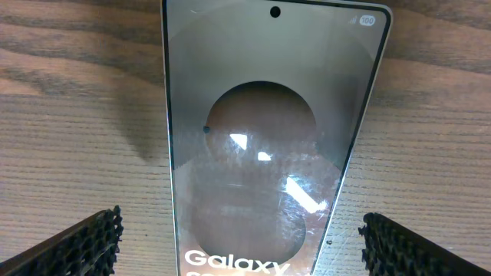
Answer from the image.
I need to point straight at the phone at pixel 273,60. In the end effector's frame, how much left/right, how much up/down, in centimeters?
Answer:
1.1cm to the right, then 5.7cm up
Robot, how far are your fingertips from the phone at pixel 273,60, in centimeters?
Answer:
about 6.4cm
